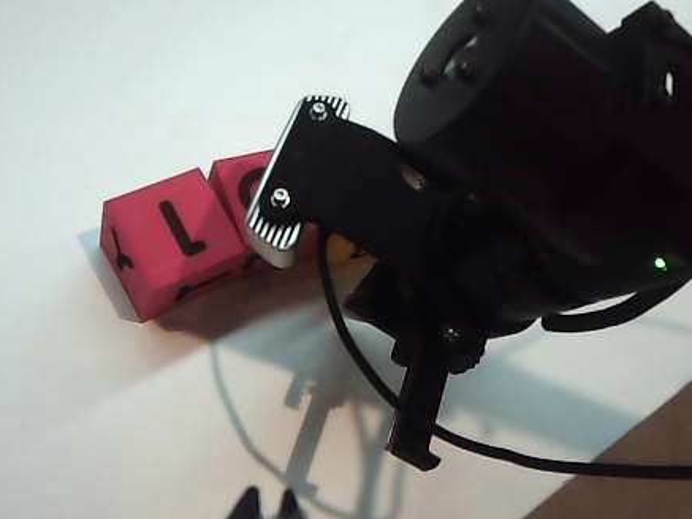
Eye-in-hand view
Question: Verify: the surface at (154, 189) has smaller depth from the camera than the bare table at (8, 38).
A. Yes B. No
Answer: A

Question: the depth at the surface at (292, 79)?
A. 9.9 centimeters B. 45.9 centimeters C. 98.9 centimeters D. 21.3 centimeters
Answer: B

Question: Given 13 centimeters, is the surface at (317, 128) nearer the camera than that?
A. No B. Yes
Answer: A

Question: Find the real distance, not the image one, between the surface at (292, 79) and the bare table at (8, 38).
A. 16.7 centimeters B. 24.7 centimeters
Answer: A

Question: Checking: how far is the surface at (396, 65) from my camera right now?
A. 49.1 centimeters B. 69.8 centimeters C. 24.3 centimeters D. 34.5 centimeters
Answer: A

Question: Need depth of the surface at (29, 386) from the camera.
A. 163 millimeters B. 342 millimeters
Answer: B

